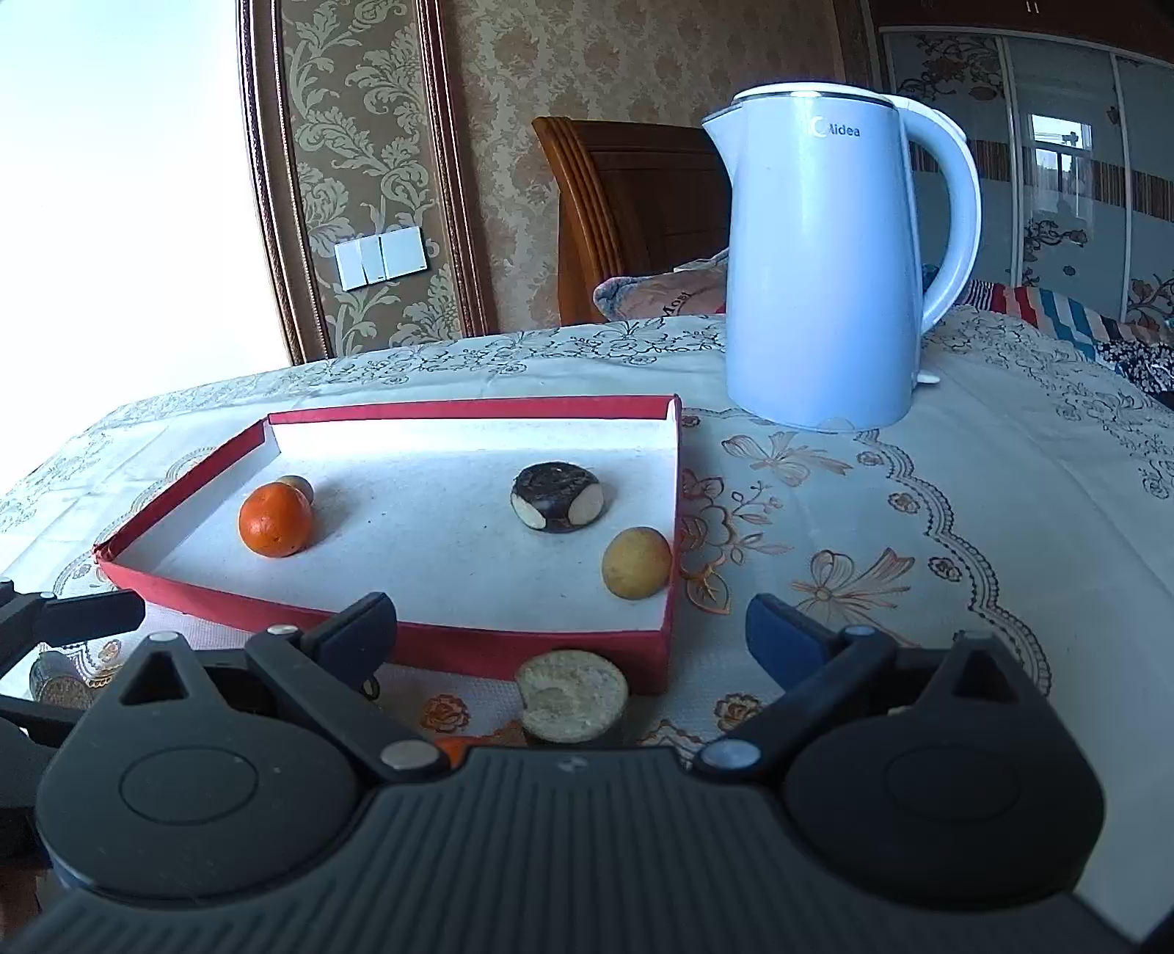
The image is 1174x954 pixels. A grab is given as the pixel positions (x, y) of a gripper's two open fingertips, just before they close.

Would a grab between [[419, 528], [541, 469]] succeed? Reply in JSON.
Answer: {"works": false, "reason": "misses"}

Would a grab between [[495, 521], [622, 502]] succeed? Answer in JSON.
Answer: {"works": true}

